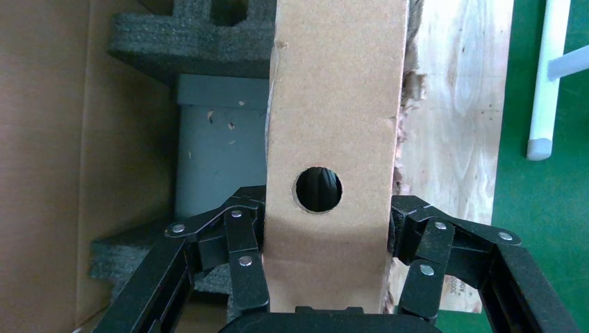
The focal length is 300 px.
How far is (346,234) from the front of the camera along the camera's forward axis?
0.119 metres

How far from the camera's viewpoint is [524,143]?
85.4 cm

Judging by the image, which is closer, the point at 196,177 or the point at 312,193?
the point at 312,193

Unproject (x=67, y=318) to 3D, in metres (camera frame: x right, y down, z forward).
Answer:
(-0.245, 0.160, 0.321)

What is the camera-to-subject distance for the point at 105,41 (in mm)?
335

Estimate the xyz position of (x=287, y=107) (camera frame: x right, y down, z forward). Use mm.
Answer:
(-4, -24, 115)

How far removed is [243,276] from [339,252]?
47 mm

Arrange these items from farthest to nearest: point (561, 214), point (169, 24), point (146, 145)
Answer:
point (561, 214), point (146, 145), point (169, 24)

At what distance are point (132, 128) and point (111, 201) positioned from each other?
9.8 cm

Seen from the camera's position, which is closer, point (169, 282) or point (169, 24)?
point (169, 282)

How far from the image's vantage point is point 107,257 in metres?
0.341

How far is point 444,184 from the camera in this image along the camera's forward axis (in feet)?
1.763

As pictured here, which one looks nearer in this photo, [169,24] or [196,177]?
[169,24]

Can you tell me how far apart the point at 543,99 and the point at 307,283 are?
1023mm

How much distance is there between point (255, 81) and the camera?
15.36 inches

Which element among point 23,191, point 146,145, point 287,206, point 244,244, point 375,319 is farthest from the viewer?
point 146,145

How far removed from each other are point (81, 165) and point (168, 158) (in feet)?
0.556

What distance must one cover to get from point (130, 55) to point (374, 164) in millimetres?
338

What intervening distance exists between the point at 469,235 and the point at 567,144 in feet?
3.358

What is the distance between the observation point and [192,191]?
0.434 m

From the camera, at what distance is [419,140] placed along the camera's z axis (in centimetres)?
56.9

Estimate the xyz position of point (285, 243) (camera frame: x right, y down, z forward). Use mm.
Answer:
(-5, 30, 121)

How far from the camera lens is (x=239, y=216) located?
0.114 meters
